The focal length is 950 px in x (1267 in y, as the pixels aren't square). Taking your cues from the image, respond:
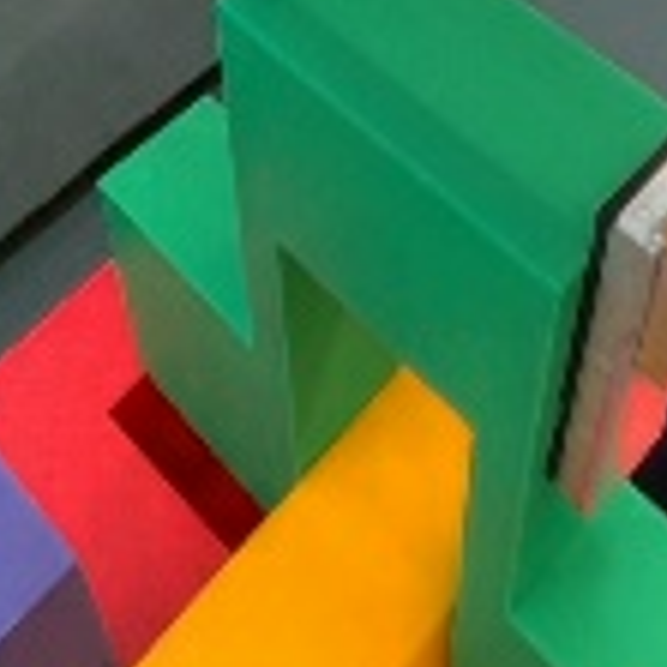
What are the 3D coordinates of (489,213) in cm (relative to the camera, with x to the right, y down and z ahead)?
(1.9, -1.1, 11.7)

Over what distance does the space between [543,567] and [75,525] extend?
11.6 centimetres

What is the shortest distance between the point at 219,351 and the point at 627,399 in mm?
99

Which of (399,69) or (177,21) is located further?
(177,21)

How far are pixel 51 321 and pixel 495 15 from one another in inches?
6.16

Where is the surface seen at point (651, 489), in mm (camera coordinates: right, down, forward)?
(70, 26, 203)

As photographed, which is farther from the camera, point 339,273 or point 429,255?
point 339,273

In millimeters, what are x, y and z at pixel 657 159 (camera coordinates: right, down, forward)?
(39, -16, 114)

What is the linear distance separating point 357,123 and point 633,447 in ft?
0.164

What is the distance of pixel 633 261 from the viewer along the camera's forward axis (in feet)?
0.352

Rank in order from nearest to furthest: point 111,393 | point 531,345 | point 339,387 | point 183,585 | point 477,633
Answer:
1. point 531,345
2. point 477,633
3. point 339,387
4. point 183,585
5. point 111,393

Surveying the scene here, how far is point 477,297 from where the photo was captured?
0.398 ft

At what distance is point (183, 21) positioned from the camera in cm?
39.0

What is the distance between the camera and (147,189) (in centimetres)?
20.6

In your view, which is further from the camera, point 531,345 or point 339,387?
point 339,387

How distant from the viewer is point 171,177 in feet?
0.683

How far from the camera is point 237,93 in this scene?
0.148m

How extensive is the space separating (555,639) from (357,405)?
0.201ft

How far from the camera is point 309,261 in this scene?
15.3cm

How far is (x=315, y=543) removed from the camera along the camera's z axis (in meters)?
0.181

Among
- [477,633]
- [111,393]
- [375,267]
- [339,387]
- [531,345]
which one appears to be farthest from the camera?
[111,393]

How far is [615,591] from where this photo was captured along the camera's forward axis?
15.3 centimetres

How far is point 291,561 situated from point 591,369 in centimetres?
7.9
